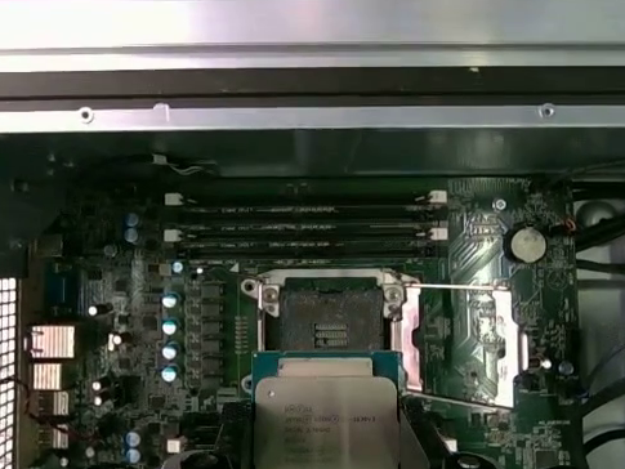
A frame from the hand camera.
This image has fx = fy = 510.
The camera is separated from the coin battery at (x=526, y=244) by 29.5 cm.
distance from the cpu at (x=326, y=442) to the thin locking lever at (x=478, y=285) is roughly 17.6 cm
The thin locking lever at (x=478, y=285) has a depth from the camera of 29.9 cm.
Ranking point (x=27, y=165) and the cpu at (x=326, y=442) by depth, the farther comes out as point (x=27, y=165).
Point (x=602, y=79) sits 15.2 cm from the camera.
